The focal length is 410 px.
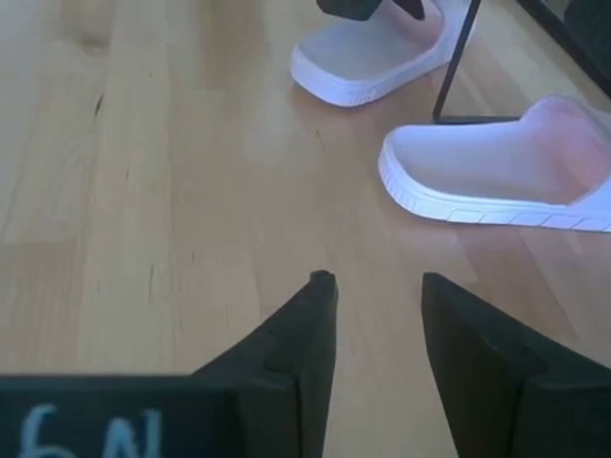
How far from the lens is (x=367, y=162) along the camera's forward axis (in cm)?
31.6

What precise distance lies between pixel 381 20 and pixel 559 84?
0.196 m

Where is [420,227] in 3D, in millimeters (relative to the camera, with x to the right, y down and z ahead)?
(80, -1, 282)

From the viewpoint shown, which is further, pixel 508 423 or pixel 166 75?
pixel 166 75

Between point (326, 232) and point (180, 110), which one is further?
point (180, 110)

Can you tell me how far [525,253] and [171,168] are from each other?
0.252 meters

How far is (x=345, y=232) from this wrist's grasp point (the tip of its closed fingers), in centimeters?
16.8

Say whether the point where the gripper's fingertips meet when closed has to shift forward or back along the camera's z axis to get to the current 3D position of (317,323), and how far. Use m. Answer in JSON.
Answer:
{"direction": "back", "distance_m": 0.032}

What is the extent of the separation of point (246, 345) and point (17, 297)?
0.221 meters

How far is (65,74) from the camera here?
0.350 m

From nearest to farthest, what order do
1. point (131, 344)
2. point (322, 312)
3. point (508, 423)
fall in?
point (508, 423) → point (322, 312) → point (131, 344)

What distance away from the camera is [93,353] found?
22.0 cm

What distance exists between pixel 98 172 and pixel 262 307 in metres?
0.150

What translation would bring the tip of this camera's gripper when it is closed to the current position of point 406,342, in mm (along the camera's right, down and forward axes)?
(37, 46, 124)

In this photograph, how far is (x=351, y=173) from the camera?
1.009 ft

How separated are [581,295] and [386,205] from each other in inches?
5.59

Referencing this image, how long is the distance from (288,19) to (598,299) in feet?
1.244

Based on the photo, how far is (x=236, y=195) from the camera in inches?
11.31

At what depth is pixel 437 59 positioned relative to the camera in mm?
380

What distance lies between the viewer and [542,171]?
292 millimetres

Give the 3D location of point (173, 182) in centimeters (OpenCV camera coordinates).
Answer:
(-8.9, -3.2, 29.1)

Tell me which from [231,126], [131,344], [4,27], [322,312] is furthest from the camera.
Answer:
[4,27]

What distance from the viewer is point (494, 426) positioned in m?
0.065

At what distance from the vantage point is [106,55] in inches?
14.55

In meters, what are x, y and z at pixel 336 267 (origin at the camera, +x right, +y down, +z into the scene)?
(0.020, 0.024, 0.258)

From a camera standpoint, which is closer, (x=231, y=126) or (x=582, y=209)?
(x=582, y=209)

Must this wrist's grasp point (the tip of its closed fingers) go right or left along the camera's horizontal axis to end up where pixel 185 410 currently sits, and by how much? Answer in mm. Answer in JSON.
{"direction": "left", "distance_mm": 31}
